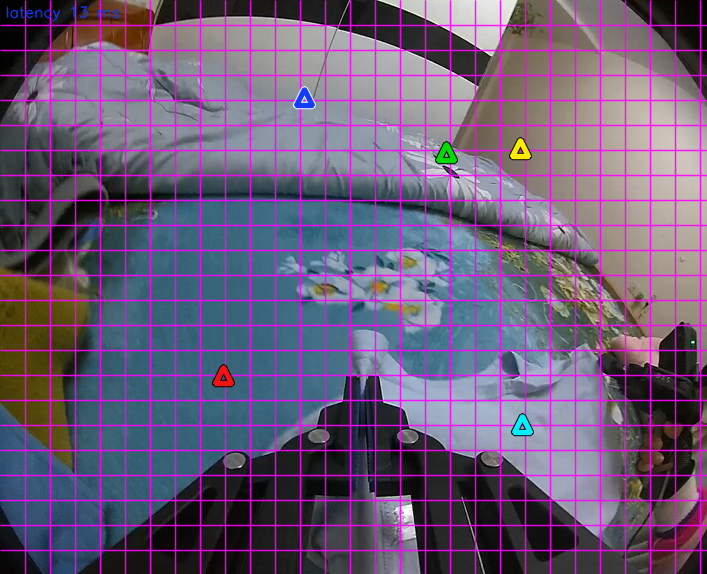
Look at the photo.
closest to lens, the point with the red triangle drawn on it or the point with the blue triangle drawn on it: The point with the red triangle drawn on it.
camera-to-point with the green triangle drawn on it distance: 83.7 centimeters.
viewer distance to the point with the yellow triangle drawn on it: 208.6 centimeters.
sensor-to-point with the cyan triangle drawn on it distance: 21.0 centimeters.
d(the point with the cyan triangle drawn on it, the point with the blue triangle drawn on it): 167.3 centimeters.
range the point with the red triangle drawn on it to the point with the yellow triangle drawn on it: 313.2 centimeters.
